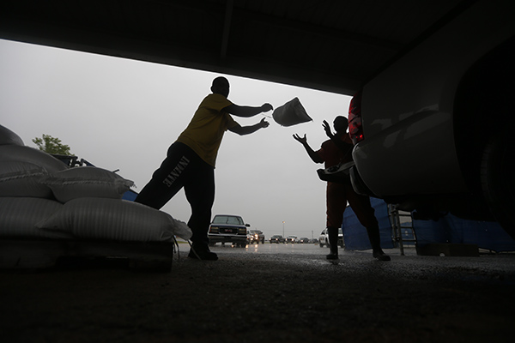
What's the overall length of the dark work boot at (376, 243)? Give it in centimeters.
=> Around 37 cm
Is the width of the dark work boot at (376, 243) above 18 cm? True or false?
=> False
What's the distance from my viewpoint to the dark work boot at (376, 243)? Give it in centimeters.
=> Around 301 cm
